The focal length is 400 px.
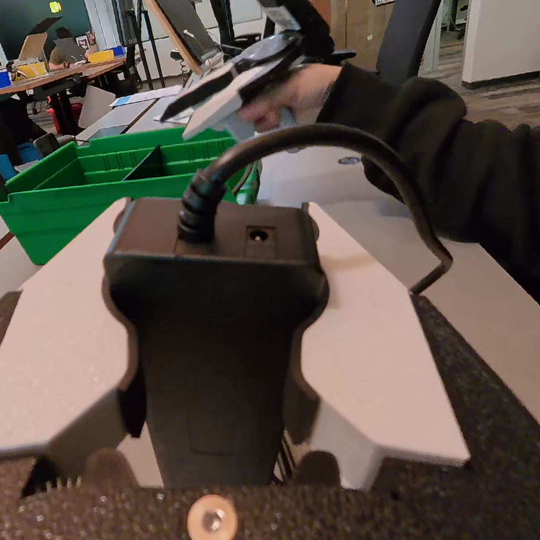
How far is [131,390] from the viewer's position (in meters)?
0.070

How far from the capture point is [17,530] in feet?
0.155

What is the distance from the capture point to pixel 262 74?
1.207 ft

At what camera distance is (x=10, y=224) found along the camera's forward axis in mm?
434

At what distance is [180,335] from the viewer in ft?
0.304

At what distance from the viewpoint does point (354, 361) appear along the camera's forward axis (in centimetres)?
8.0

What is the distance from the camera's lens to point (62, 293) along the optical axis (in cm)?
8.6

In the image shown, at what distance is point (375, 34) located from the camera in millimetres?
4953
